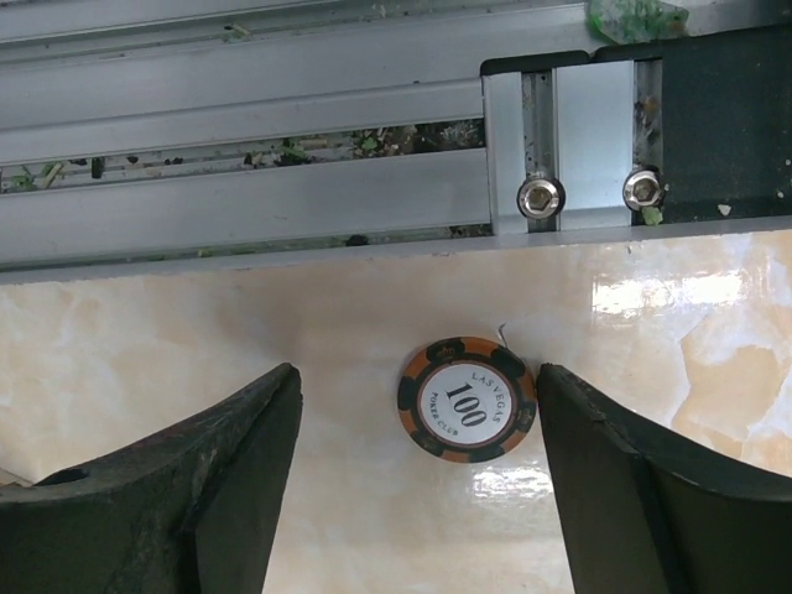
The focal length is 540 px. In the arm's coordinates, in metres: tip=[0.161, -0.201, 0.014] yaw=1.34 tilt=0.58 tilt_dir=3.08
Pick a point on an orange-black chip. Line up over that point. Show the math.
Orange-black chip: at (467, 399)
Spot straight below the gripper: (423, 369)
Gap right in the image ≈ 0.013 m
Gap up in the image ≈ -0.008 m
Image right, in the arm's axes = (cos(yaw), sin(yaw)) = (cos(1.34), sin(1.34)) = (0.229, 0.973)
Image up, in the arm's axes = (-sin(yaw), cos(yaw)) = (-0.973, 0.229)
Move = gap right * image right + gap up * image up = 0.013 * (0.229, 0.973) + (-0.008) * (-0.973, 0.229) = (0.011, 0.011) m
Goal = tip + move = (0.161, -0.201) + (0.011, 0.011) = (0.172, -0.190) m
Length of the move = sqrt(0.011^2 + 0.011^2) = 0.016 m
Lined up before moving (within 0.02 m)? 0.016 < 0.02, so yes
